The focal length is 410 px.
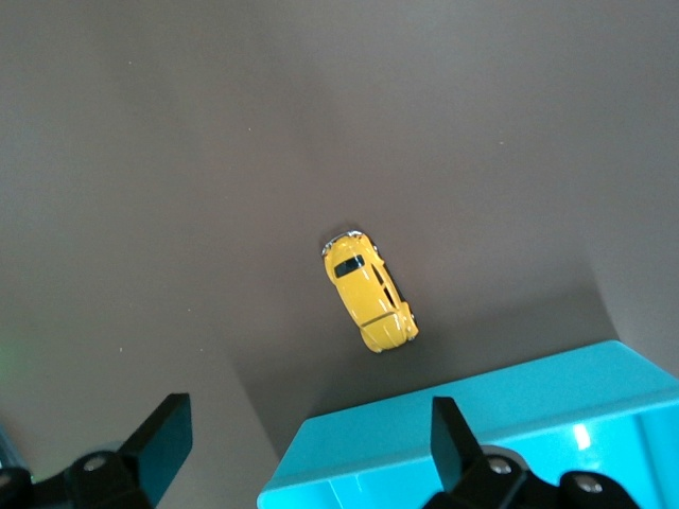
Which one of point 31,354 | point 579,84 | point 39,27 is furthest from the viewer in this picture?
point 31,354

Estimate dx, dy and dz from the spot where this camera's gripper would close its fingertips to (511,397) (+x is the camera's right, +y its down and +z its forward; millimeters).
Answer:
(142, 49, 152)

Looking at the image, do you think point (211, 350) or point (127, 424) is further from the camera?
point (127, 424)

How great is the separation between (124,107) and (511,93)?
321 mm

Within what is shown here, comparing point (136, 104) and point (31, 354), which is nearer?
point (136, 104)

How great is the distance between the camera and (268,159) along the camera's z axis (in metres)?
0.347

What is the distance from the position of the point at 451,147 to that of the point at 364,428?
244 mm

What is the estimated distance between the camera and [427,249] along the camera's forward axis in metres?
0.347

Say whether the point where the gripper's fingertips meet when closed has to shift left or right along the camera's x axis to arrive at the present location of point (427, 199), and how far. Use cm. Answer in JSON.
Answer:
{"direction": "right", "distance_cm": 8.0}

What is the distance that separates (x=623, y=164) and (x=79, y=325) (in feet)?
1.693

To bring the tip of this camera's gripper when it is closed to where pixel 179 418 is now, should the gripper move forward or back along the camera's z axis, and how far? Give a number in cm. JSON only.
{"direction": "back", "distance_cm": 2.4}

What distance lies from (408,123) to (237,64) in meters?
0.148

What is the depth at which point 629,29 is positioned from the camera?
0.287 meters

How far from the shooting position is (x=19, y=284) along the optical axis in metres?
0.418

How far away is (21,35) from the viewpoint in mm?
352

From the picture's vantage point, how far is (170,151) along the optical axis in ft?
1.175

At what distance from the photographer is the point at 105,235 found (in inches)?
15.30

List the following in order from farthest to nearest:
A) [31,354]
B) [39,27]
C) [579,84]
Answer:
[31,354] > [39,27] > [579,84]

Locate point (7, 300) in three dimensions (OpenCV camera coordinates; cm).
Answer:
(-35.0, 4.7, 42.5)

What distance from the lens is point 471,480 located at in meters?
0.099

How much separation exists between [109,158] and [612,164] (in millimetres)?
420

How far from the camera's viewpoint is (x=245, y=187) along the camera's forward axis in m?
0.356

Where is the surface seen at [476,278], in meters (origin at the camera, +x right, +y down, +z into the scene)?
(0.114, 0.019, 0.347)

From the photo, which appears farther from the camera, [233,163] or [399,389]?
[399,389]

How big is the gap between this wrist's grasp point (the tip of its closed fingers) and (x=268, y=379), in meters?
0.252

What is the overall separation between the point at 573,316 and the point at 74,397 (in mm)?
507

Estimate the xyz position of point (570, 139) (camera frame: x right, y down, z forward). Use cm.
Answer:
(17.3, -8.9, 30.9)
